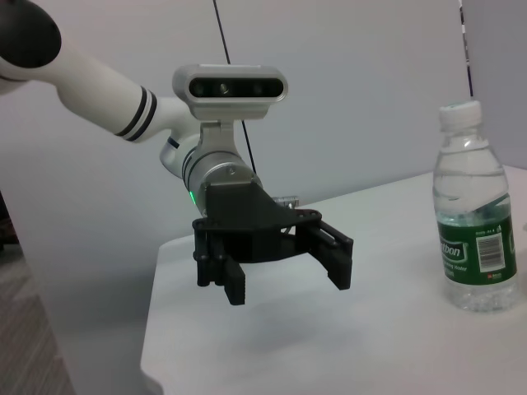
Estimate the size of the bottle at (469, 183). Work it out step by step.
Physical size: about 18.0 cm
Opposite edges: (458, 103), (487, 311)
Size in the image = sqrt((487 - 458)^2 + (311 - 103)^2) = 210 px
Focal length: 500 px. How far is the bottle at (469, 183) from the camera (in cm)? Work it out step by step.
Depth = focal length * physical size / size in the image = 500 * 18.0 / 210 = 42.9 cm
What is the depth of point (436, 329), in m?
0.427
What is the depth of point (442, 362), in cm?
38.3
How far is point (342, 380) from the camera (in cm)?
38.6
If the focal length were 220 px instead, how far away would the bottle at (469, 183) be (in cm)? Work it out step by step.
Depth = focal length * physical size / size in the image = 220 * 18.0 / 210 = 18.9 cm
